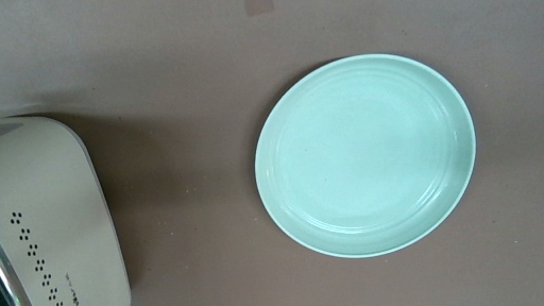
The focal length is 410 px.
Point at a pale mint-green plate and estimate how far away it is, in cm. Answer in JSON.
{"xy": [366, 152], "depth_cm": 39.2}
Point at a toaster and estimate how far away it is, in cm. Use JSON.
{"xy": [12, 279], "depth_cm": 27.0}
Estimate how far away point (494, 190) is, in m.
0.407
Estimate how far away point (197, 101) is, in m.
0.387
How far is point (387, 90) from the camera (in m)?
0.364
